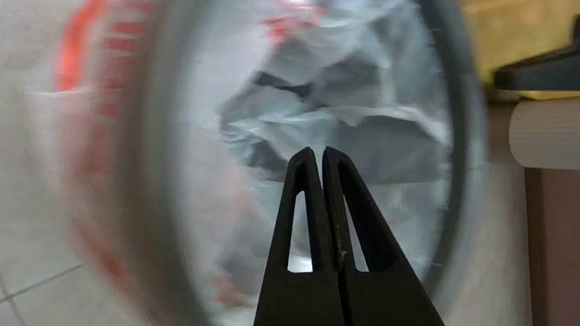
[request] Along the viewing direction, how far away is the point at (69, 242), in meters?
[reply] About 0.362 m
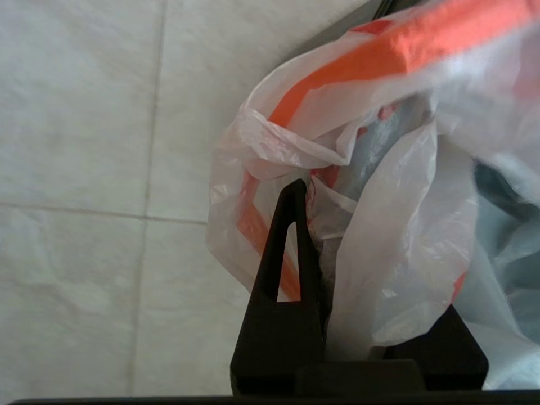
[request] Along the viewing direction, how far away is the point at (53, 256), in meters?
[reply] About 0.360 m
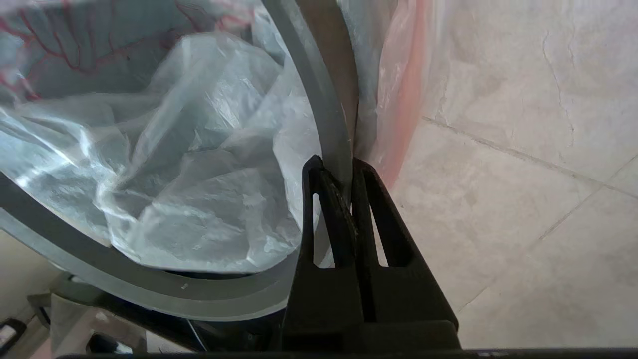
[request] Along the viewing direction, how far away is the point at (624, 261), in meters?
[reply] About 0.428 m
